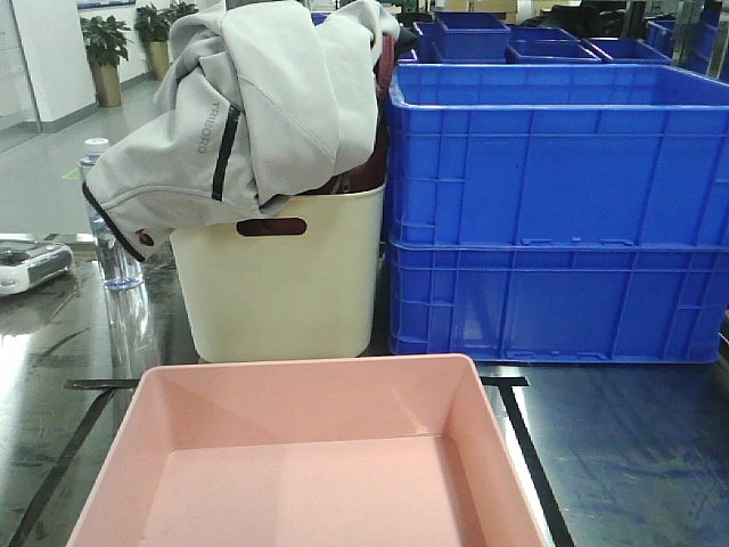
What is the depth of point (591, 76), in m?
0.859
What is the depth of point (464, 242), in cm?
63.9
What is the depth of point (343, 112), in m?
0.538
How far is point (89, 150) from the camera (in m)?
0.815
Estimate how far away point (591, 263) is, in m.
0.664
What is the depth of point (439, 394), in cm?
57.9
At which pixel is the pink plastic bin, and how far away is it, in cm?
(374, 450), 58.6 cm
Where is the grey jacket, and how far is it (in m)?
(259, 104), 0.484 m
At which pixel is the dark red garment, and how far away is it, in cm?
(371, 176), 63.9 cm
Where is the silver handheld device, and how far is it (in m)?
(24, 263), 0.842 m
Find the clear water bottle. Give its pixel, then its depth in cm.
(117, 276), 89.0 cm
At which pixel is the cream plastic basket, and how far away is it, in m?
(312, 295), 0.663 m
